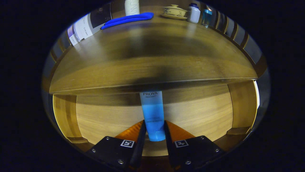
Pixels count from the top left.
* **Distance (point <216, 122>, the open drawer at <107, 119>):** 25.5 centimetres
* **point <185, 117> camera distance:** 13.8 centimetres
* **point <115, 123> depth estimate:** 13.3 centimetres
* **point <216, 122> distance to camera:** 13.0 centimetres
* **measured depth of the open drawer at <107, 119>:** 13.5 centimetres
